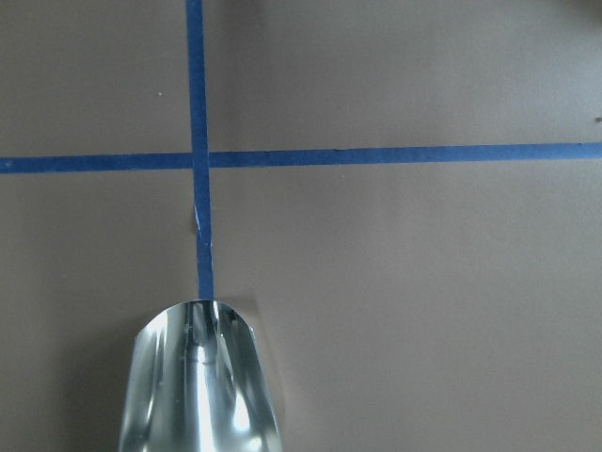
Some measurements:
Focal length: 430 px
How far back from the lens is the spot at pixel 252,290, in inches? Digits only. 11.3
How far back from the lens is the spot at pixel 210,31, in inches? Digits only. 10.6
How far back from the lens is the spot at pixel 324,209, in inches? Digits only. 11.2
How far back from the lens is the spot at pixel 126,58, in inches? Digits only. 10.6
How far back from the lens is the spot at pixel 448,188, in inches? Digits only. 11.3
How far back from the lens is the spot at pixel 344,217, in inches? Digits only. 11.2
